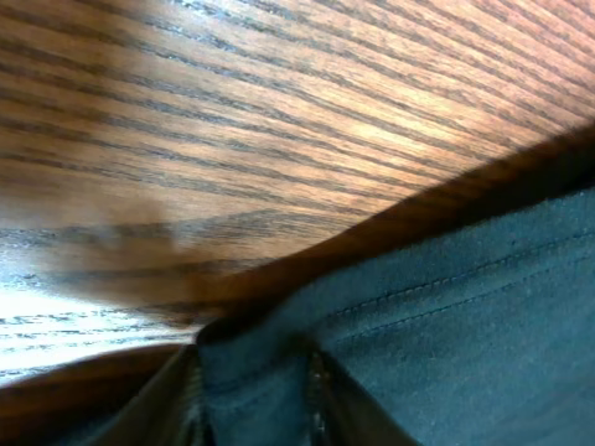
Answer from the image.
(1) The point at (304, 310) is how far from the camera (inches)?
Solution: 3.9
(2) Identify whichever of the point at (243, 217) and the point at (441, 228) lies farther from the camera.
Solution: point at (441, 228)
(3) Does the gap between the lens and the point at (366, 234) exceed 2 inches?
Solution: Yes
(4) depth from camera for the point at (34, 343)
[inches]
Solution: 3.3
